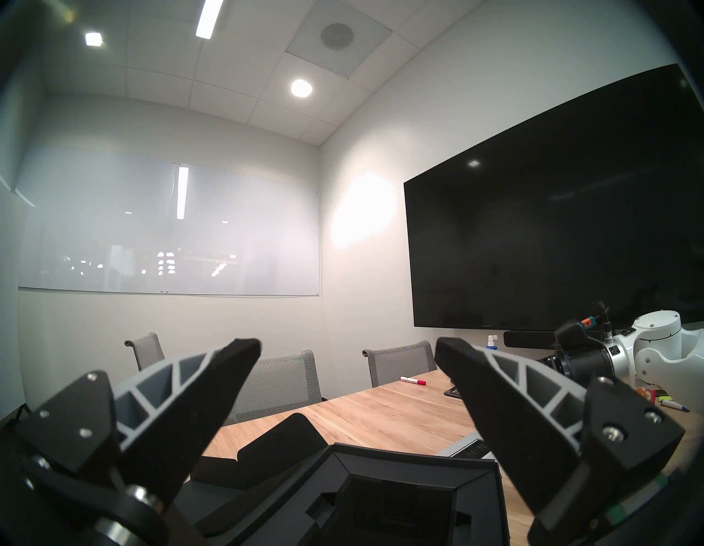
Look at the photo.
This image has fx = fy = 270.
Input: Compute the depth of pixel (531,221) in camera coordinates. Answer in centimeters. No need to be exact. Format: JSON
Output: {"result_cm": 111}
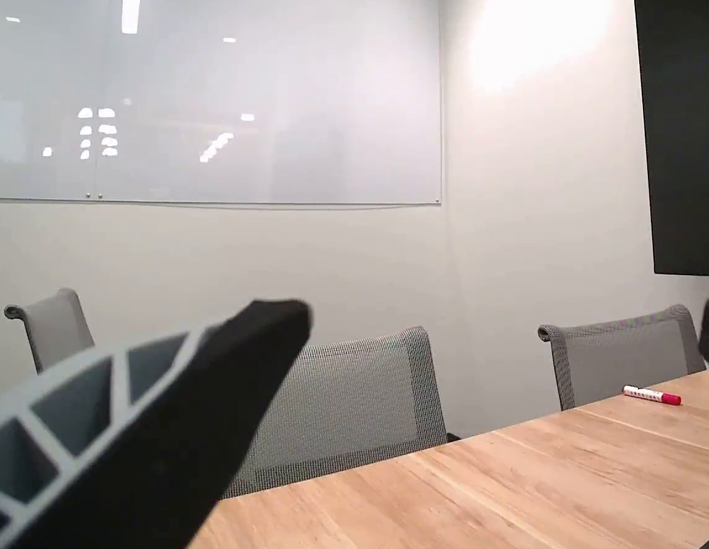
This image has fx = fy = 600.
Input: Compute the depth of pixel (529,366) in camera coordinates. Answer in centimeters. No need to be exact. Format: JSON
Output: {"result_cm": 239}
